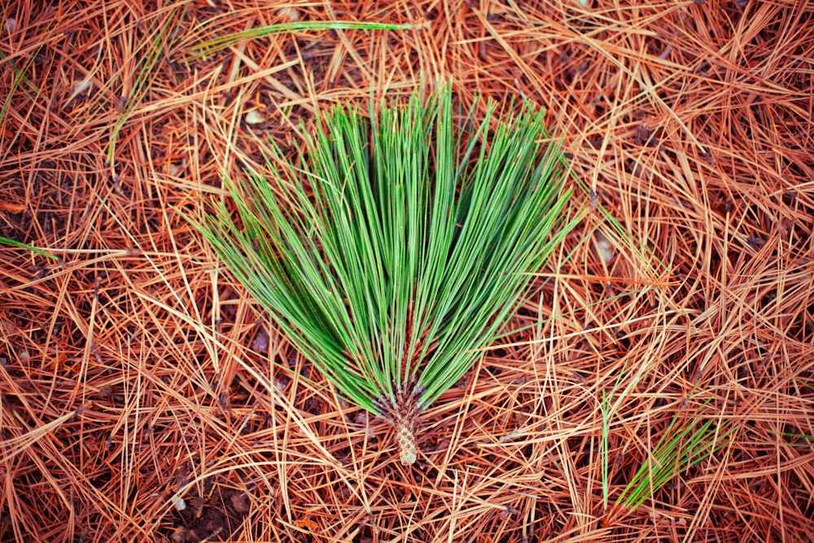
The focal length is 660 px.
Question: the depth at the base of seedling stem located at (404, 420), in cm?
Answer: 34.4 cm.

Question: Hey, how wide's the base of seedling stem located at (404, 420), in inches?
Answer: 0.7 in.

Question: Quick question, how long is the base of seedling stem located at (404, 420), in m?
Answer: 0.040 m.

